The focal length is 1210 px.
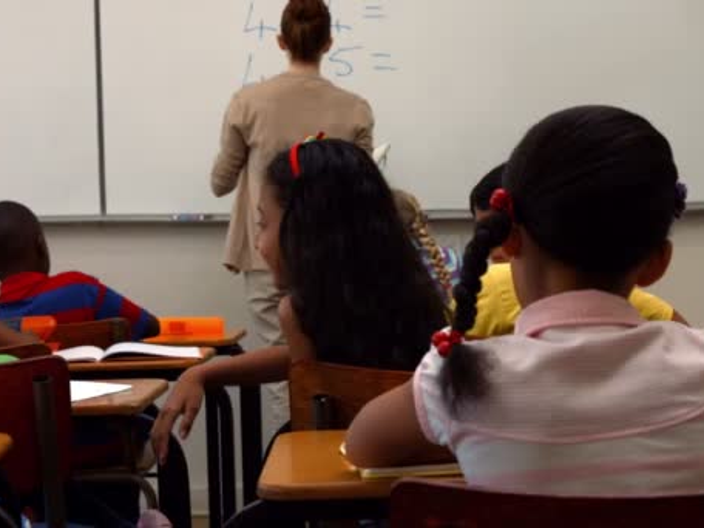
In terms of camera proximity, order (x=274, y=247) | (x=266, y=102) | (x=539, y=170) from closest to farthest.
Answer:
(x=539, y=170)
(x=274, y=247)
(x=266, y=102)

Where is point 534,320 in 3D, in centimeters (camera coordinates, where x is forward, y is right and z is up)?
(126, 19, -6)

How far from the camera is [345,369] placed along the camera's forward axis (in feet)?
5.35

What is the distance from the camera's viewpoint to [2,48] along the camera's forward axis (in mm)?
4553

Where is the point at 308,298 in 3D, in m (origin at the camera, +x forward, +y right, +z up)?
(1.99, -0.07, -0.06)

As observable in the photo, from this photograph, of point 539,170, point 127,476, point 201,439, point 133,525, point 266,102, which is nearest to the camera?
point 539,170

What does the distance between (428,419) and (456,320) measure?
0.11 meters

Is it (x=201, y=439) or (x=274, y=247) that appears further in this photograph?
(x=201, y=439)

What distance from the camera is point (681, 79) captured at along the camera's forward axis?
448 centimetres

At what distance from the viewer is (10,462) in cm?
213

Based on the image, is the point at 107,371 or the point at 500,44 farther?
the point at 500,44

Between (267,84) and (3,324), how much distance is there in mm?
1414

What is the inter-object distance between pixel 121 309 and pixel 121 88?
4.45 ft

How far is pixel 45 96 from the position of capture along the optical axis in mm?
4537

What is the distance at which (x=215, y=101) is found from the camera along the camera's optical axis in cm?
450

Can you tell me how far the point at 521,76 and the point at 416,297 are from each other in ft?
8.77

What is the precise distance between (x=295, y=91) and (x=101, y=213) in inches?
39.5

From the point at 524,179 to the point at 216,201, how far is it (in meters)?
3.31

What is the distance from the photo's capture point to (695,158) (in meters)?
4.49

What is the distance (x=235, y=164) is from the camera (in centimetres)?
409

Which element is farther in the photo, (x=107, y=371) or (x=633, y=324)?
(x=107, y=371)

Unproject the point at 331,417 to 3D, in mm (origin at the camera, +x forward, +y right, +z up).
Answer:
(1689, -29, -214)

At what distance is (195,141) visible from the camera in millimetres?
4506
